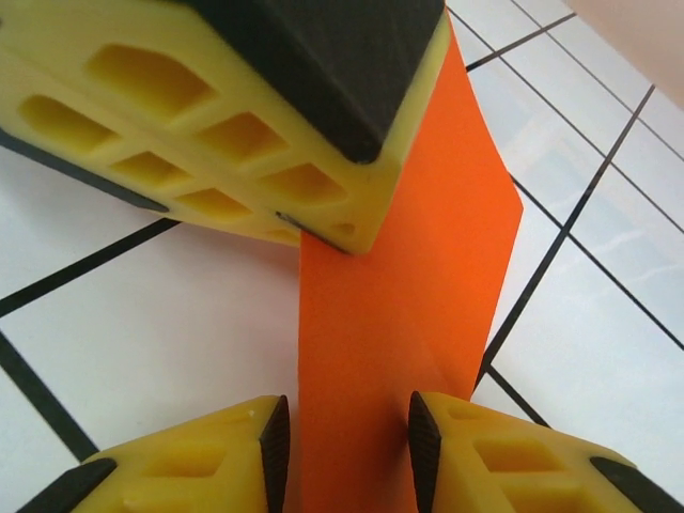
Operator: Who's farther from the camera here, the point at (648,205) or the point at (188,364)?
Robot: point at (648,205)
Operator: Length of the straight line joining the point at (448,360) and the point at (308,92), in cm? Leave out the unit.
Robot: 10.9
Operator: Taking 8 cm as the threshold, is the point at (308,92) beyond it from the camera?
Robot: No.
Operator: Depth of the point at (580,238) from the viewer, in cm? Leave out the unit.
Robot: 20.9
